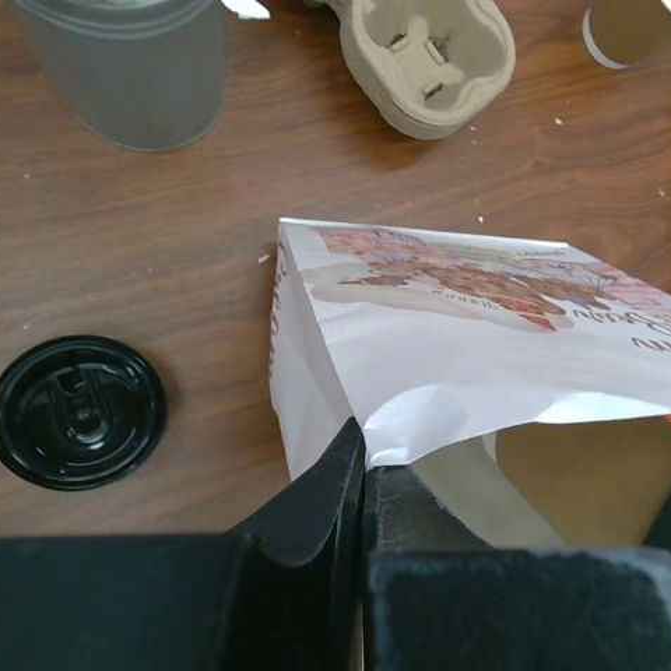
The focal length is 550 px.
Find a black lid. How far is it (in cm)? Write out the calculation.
Pixel: (77, 408)
Edge pixels: (57, 339), (94, 485)
Size in the image = √((94 − 57)² + (485 − 339)²) = 151 px
Real size ≈ 8.7 cm
Distance from the camera = focal length × real size ÷ size in the image = 550 × 8.7 ÷ 151 = 31.7 cm
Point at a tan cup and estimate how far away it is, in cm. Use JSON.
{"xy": [624, 31], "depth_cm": 43.3}
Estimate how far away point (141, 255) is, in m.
0.355
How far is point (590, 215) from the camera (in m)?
0.470
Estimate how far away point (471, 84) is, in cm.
36.7
